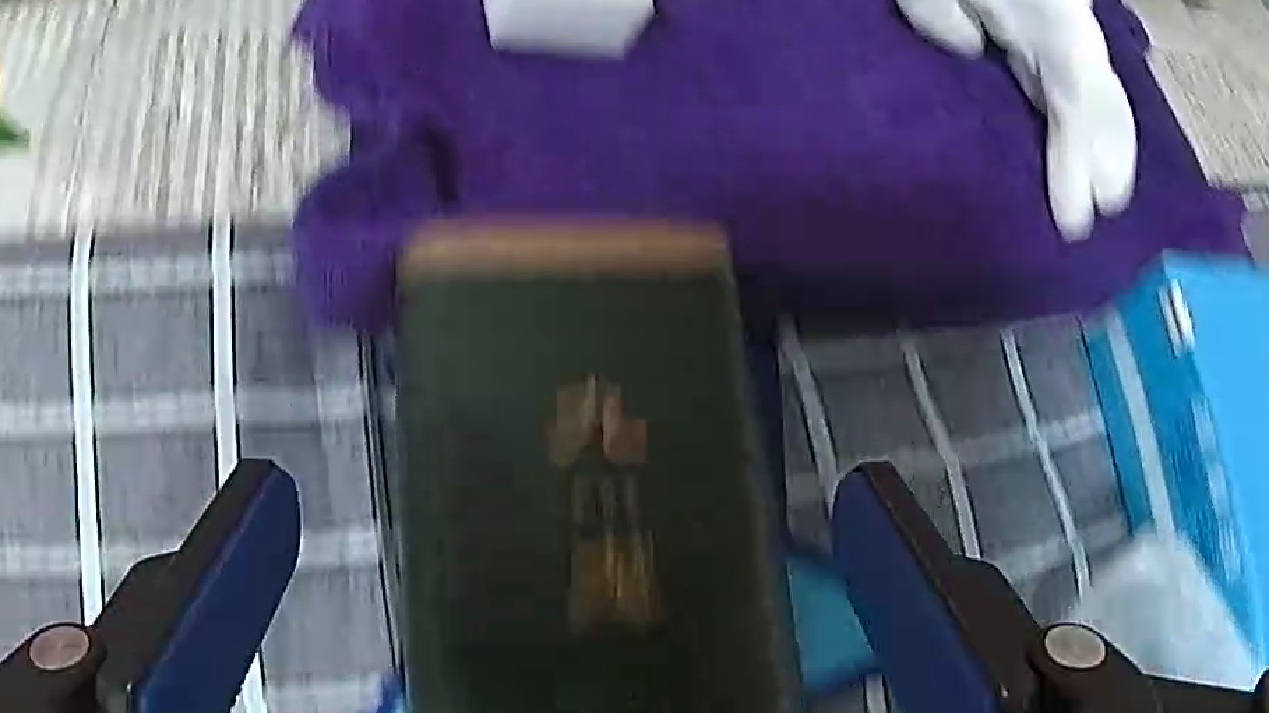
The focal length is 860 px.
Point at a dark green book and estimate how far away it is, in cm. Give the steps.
Pixel: (588, 496)
Edge pixels: (394, 508), (768, 482)
Size in pixels = √((768 - 394)² + (508 - 482)²) = 375 px
True size ≈ 7.8 cm
Distance from the camera = focal length × true size / size in pixels = 860 × 7.8 / 375 = 17.9 cm
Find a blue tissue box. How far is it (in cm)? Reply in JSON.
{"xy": [1237, 468], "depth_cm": 19.5}
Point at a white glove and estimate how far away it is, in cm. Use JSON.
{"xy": [1028, 49], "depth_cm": 29.3}
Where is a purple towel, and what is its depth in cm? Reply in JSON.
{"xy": [721, 133], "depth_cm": 29.1}
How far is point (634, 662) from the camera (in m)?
0.15
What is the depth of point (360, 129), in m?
0.22
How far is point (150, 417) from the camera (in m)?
0.21
